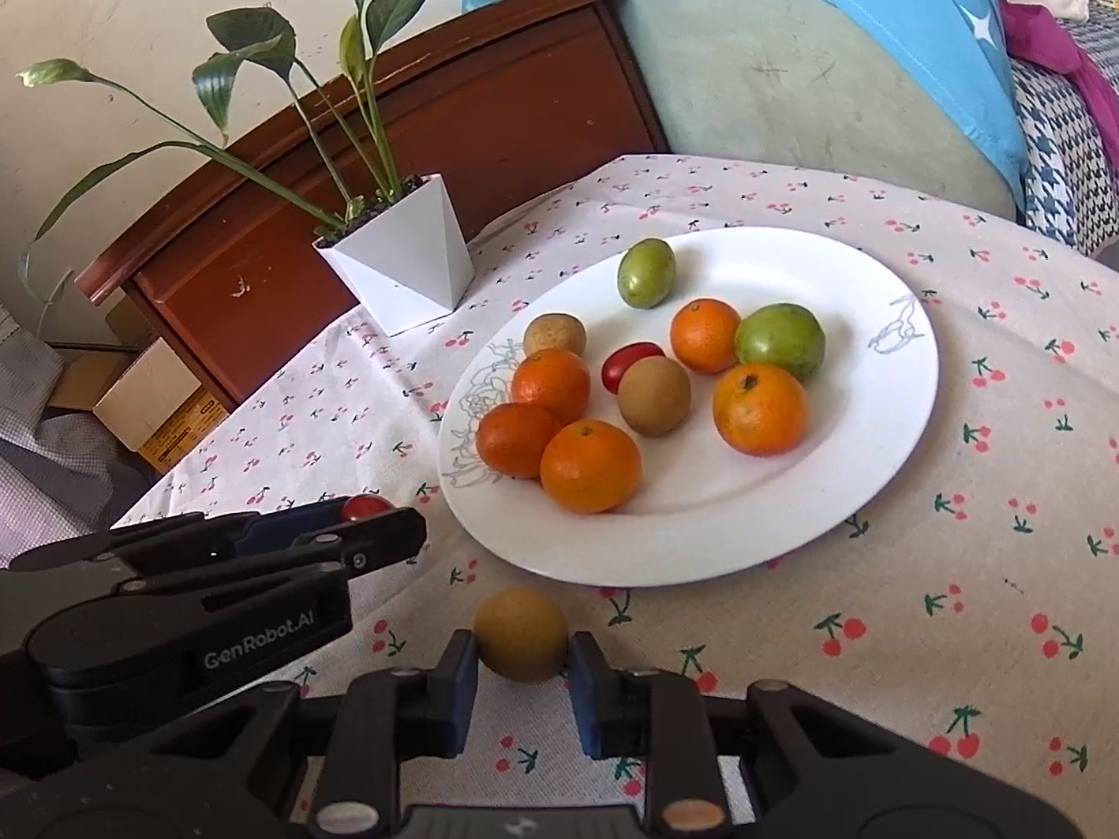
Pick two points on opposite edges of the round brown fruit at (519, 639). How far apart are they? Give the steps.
Actual size ≈ 2.3 cm
Opposite edges: (515, 681), (525, 588)
Size in the image = √((525 − 515)² + (681 − 588)²) = 94 px
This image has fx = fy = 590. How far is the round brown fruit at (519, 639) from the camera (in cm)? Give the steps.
Distance = focal length × actual size / size in the image = 590 × 2.3 / 94 = 14.4 cm
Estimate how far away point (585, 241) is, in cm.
35.9
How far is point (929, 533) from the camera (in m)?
0.142
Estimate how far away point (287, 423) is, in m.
0.375
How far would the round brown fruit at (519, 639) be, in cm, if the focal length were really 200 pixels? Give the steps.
Distance = focal length × actual size / size in the image = 200 × 2.3 / 94 = 4.9 cm
